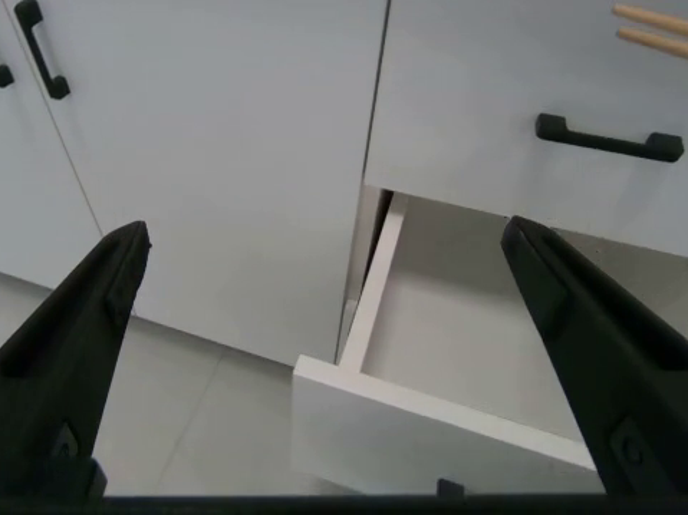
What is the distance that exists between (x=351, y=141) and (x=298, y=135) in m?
0.054

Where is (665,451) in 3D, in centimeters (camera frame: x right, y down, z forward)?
(5.0, 3.0, 7.8)

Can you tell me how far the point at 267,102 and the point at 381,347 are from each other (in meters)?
0.292

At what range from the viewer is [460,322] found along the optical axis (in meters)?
0.578

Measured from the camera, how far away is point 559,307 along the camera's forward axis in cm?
10.9

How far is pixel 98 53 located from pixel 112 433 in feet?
2.020

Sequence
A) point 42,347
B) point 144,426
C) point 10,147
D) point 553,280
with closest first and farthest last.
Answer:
1. point 42,347
2. point 553,280
3. point 10,147
4. point 144,426

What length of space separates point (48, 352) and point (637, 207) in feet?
1.575

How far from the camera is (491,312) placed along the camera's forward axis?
1.946 feet

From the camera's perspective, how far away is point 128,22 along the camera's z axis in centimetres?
41.8

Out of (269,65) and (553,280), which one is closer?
(553,280)

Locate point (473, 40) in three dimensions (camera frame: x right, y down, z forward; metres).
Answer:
(0.097, -0.165, 0.368)

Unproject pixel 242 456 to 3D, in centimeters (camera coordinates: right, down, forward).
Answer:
(-17.1, 33.2, 75.6)

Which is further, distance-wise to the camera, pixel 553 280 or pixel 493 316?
pixel 493 316

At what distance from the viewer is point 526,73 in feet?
1.240

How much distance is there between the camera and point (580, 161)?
0.420m

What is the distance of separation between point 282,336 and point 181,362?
0.817 feet

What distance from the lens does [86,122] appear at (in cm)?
51.6

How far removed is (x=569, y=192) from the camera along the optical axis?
44.4 cm

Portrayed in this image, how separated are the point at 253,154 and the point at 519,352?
14.79 inches

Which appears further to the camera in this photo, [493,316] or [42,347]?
[493,316]

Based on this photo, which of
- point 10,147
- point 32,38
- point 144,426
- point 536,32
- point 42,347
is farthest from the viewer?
point 144,426

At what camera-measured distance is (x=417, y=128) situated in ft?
1.414
